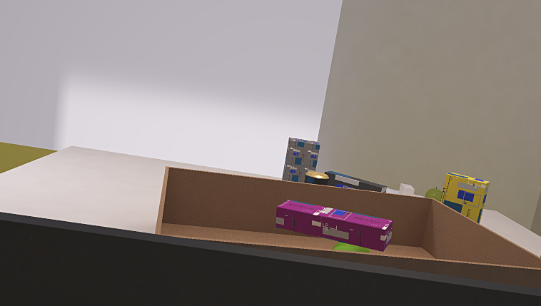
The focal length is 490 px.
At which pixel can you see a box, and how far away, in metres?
(300, 159), 1.390 metres

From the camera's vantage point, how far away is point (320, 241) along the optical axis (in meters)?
1.039

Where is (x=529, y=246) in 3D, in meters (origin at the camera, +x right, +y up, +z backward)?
(0.695, -0.251, -1.284)

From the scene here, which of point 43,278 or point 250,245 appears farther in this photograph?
point 250,245

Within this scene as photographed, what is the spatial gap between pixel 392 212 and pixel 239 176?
357 mm

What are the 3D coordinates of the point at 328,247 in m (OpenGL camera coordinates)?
(0.121, -0.198, -1.006)

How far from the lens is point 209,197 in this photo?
100.2 cm

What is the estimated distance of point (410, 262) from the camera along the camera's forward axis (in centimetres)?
66.4

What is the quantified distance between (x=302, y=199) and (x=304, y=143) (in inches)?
14.49

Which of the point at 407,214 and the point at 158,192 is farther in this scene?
the point at 158,192

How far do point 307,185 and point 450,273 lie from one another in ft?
1.343

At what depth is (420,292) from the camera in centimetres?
46.3

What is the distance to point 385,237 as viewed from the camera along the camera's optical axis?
0.793m

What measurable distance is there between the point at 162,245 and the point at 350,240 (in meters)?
0.445

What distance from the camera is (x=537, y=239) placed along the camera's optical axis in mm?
1375

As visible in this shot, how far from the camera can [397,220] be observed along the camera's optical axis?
1.087 m

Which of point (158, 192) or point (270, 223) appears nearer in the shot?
point (270, 223)

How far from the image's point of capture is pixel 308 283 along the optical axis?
45.9 cm
